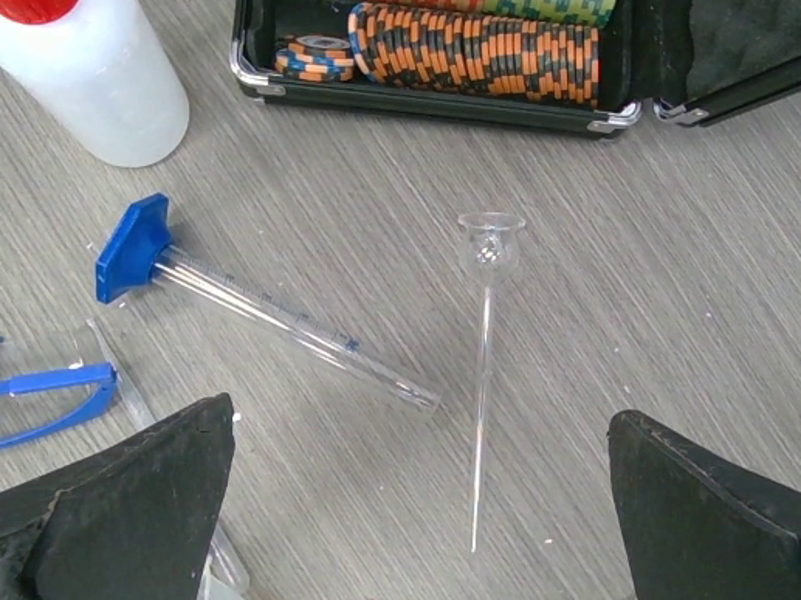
Measured from the fingertips, the blue-based cylinder at (x=267, y=315) is 213 millimeters away.
